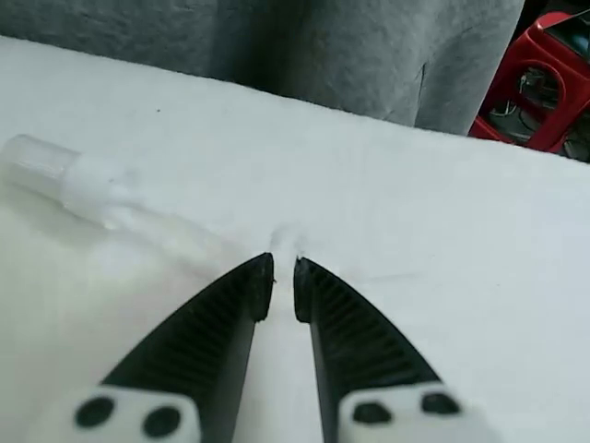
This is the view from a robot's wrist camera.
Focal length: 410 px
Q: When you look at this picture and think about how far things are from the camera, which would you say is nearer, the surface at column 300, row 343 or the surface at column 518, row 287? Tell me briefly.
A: I'd say the surface at column 300, row 343.
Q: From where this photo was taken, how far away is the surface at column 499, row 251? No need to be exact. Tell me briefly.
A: Looks like 21 cm.
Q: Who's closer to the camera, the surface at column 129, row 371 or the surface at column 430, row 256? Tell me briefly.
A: Looks like the surface at column 129, row 371.
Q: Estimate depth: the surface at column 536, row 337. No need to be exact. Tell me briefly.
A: 19 cm from the camera.
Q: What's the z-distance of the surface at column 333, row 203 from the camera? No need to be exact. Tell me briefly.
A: Maybe 20 cm.
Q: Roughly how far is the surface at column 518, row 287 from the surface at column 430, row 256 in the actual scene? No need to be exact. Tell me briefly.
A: The distance is about 5 cm.
